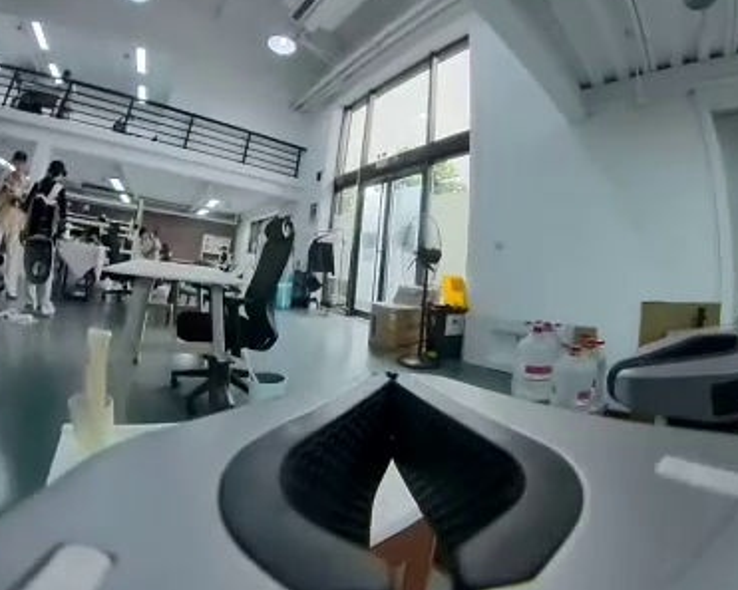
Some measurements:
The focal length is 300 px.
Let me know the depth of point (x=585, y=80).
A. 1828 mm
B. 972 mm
A
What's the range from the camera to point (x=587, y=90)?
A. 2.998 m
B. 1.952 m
B
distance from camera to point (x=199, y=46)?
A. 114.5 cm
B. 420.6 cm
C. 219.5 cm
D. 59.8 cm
B
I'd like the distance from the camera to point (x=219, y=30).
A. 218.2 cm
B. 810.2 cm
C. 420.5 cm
C
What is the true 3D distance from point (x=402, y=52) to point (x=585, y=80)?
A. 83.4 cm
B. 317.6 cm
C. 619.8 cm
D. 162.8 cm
B
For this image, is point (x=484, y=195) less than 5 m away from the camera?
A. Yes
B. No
A
